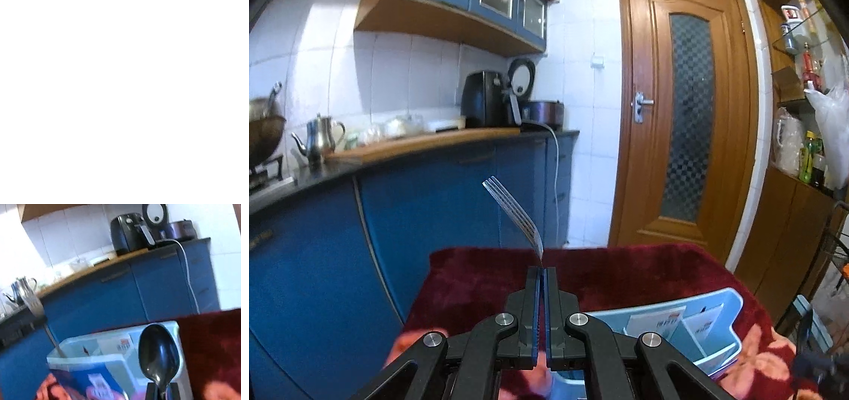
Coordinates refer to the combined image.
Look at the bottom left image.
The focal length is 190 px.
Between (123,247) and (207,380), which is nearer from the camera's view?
(207,380)

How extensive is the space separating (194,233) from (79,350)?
1315 mm

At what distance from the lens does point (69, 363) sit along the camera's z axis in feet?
0.701

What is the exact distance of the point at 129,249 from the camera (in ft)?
3.749

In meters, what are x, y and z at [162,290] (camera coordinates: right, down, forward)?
(0.229, -0.069, 1.025)

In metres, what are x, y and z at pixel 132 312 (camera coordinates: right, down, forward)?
(0.060, 0.051, 0.916)

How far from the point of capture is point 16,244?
1.047 m

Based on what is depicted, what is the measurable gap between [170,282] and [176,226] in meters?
0.468

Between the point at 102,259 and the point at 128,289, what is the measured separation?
30.4cm

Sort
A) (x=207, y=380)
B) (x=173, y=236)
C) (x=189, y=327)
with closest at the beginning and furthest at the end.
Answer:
1. (x=207, y=380)
2. (x=189, y=327)
3. (x=173, y=236)

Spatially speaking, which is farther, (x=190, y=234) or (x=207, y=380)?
(x=190, y=234)

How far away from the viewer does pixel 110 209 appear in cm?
140.6

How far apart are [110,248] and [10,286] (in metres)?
0.780

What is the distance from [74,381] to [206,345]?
0.250 metres

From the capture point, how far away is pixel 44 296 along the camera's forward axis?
26.94 inches

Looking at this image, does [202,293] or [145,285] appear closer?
[145,285]

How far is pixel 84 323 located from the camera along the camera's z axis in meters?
0.775

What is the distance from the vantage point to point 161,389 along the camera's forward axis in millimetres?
106

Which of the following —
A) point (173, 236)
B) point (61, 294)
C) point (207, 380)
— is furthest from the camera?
point (173, 236)

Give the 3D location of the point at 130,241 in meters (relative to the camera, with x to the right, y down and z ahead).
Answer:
(0.047, -0.384, 1.138)

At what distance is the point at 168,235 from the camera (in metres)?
1.267

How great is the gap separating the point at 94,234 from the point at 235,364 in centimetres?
132.8

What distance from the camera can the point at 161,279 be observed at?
1024mm
